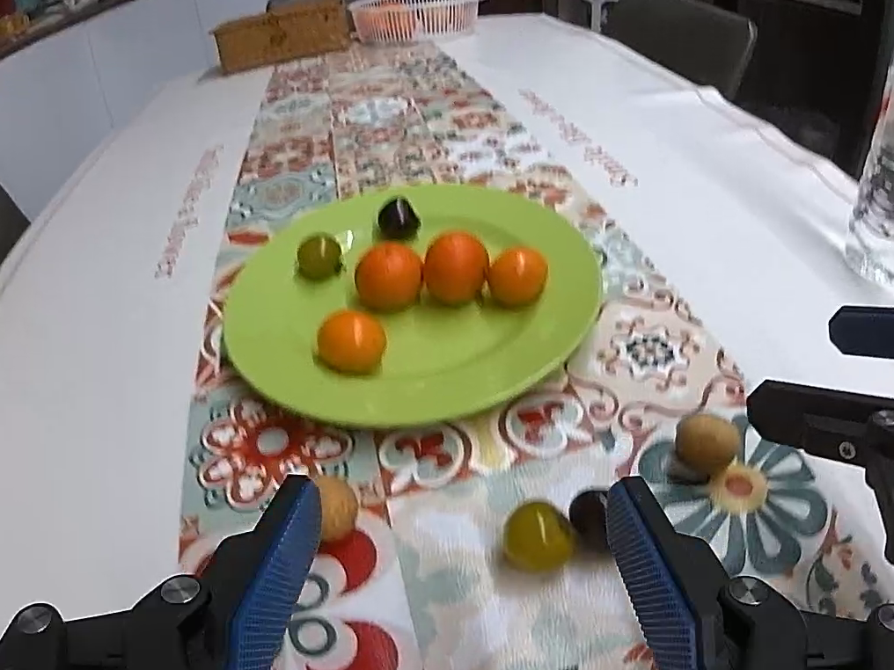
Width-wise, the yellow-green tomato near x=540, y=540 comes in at 1 inch.
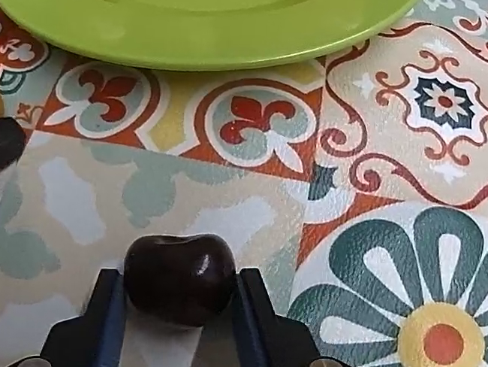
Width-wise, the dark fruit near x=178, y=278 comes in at 1 inch.
